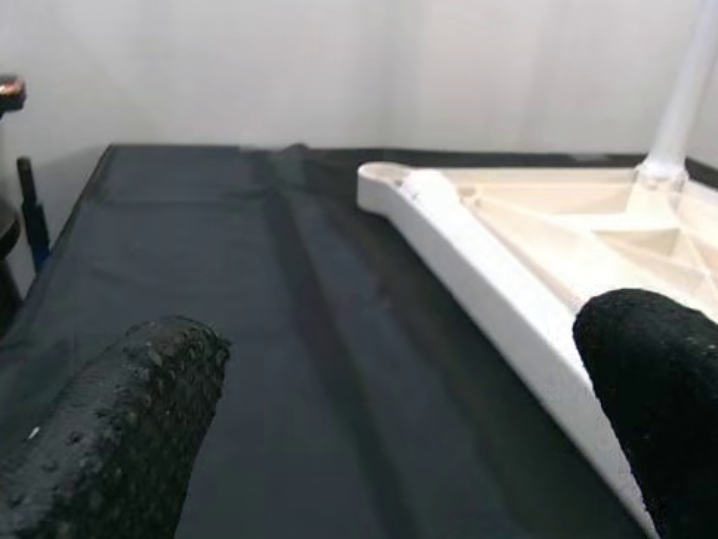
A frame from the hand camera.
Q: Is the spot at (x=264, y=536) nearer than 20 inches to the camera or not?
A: Yes.
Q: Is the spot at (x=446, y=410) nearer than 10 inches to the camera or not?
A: No.
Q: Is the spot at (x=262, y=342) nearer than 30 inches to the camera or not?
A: Yes.
